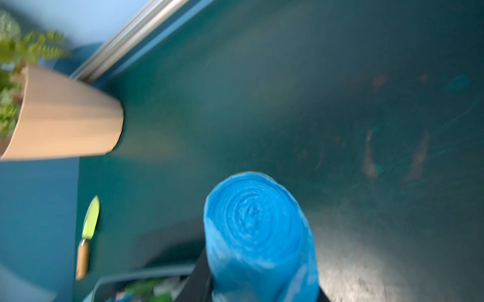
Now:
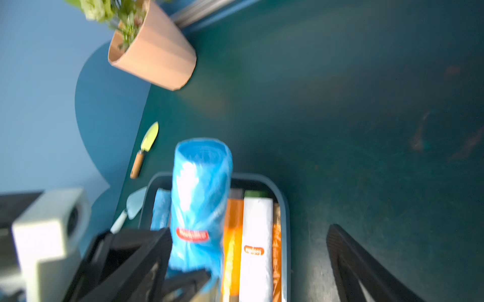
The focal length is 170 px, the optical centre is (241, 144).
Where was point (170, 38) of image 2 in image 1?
[74, 102]
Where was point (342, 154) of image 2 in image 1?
[300, 196]
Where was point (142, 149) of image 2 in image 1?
[84, 237]
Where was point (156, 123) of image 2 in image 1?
[95, 198]
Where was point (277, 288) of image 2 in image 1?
out of view
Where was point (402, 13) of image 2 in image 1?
[315, 25]
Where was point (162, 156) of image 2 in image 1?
[111, 240]
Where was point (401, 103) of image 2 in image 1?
[342, 125]
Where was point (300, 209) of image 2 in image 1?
hidden
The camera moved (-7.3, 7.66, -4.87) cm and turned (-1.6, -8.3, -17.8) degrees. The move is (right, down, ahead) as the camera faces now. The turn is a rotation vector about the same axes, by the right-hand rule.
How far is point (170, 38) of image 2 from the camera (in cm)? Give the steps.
Same point in image 1: (74, 102)
Lens distortion: small, but non-square pixels can throw off triangulation
Estimated depth ≈ 47.5 cm
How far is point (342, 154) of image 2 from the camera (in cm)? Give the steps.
Same point in image 1: (300, 196)
Lens distortion: small
With the camera's turn undone = (300, 196) rotated by (1.6, 8.3, 17.8) degrees = (309, 214)
Disparity in y = 214 - 154 = 60 px
Pixels from centre = 214 - 144 = 70 px
Depth = (focal length × move down - pixels from centre × move ahead) / disparity = (170 × 7.66 - 70 × (-4.87)) / 60 = (1302.2 - (-340.9)) / 60 = 1643.1 / 60 = 27.4 cm
